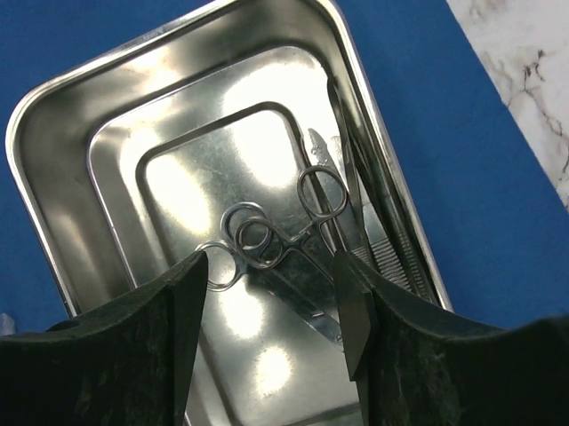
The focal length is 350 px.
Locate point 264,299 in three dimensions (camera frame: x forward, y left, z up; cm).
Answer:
(19.0, 1.2, -4.6)

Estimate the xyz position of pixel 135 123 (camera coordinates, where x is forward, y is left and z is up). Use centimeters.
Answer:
(19.1, 8.3, 5.0)

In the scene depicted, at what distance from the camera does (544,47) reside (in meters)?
0.171

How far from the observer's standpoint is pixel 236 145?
187mm

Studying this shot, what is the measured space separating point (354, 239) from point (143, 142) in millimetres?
126

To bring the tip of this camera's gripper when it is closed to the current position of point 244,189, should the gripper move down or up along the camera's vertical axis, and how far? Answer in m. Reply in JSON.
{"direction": "up", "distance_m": 0.032}

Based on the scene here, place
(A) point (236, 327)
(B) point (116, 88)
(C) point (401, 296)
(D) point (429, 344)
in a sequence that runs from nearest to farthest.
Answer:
(D) point (429, 344) < (C) point (401, 296) < (B) point (116, 88) < (A) point (236, 327)

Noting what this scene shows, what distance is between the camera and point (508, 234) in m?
0.173

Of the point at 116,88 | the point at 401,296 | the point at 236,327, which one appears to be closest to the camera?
the point at 401,296

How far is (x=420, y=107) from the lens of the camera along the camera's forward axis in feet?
0.575

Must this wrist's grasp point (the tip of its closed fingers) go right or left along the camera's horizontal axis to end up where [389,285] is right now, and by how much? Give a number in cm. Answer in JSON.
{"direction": "right", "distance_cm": 3.7}

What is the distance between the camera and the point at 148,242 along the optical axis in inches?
7.70

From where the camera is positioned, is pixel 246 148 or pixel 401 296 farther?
pixel 246 148

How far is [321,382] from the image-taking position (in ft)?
0.622

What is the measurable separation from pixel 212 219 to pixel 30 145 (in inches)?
3.61

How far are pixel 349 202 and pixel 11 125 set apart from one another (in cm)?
16.2

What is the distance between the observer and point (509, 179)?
17.2 centimetres

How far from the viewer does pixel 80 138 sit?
0.188 meters

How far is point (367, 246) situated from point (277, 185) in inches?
2.22

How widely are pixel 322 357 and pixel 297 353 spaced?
0.045ft

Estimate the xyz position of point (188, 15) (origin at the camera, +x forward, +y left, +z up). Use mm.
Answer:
(142, 40, 82)

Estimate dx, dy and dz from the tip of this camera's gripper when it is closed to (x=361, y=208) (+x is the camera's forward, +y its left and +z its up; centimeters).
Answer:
(2.8, -4.5, 2.2)

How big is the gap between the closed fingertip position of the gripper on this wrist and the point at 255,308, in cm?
5.4

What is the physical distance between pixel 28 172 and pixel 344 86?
15.2 cm

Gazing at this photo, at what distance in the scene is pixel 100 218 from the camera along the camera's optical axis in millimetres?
193

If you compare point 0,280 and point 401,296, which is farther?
point 0,280

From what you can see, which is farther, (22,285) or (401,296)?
(22,285)
